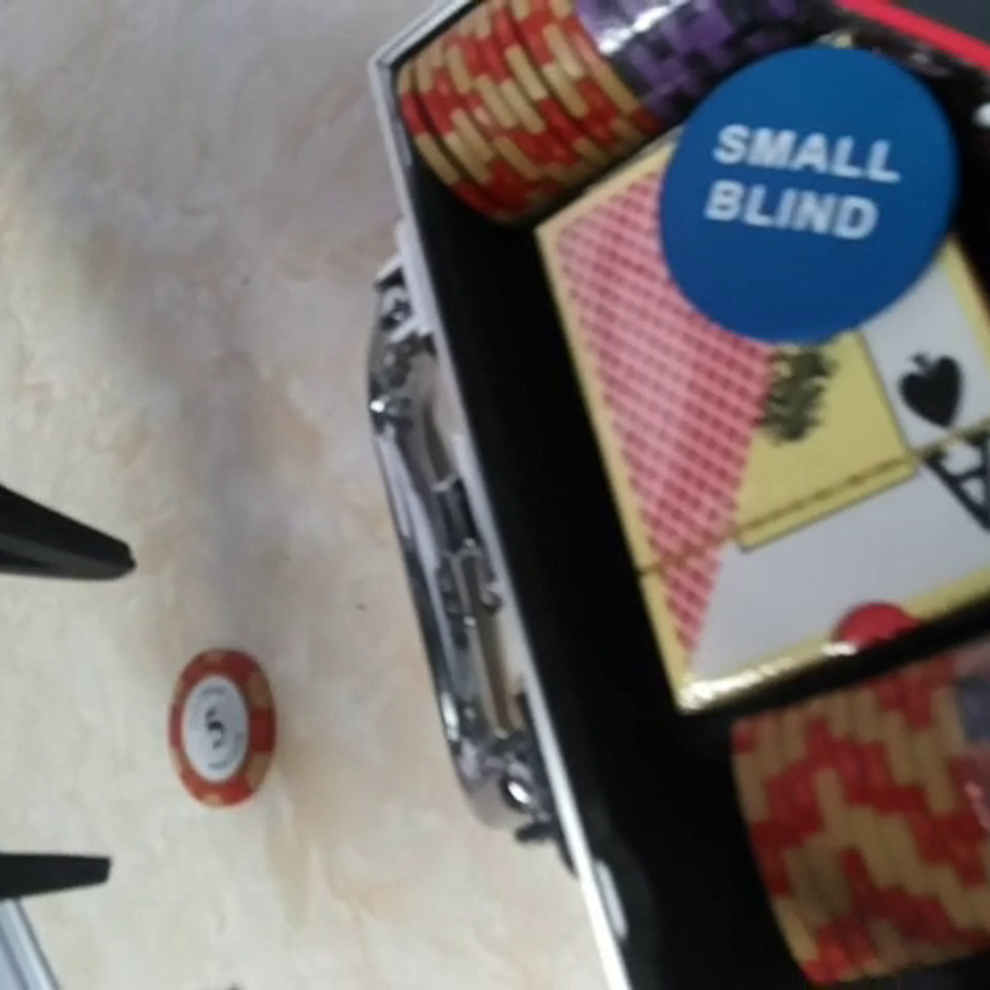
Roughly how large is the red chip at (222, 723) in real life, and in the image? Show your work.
Actual size ≈ 3.8 cm
Edges: (222, 650), (222, 805)
Size in the image = 805 - 650 = 155 px
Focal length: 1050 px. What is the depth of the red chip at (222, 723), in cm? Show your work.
Distance = focal length * actual size / size in the image = 1050 * 3.8 / 155 = 25.7 cm
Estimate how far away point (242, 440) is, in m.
0.266
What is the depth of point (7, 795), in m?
0.312
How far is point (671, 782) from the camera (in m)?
0.156
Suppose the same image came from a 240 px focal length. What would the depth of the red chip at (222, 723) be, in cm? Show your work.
Distance = focal length * actual size / size in the image = 240 * 3.8 / 155 = 5.9 cm
